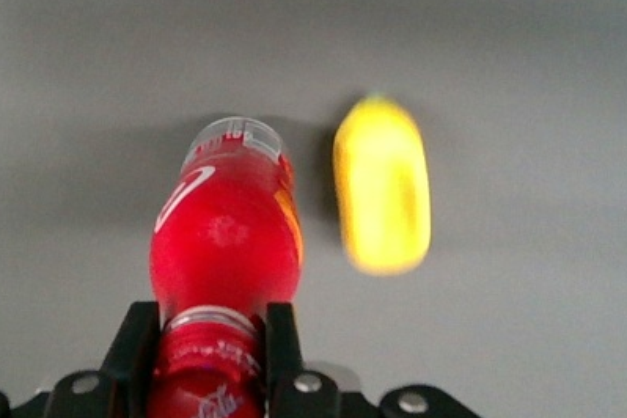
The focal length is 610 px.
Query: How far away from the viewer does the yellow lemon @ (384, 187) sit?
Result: roughly 0.279 metres
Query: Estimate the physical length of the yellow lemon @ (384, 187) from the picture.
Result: roughly 0.087 metres
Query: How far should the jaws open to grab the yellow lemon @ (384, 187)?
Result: roughly 0.044 metres
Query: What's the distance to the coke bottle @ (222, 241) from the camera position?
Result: roughly 0.174 metres
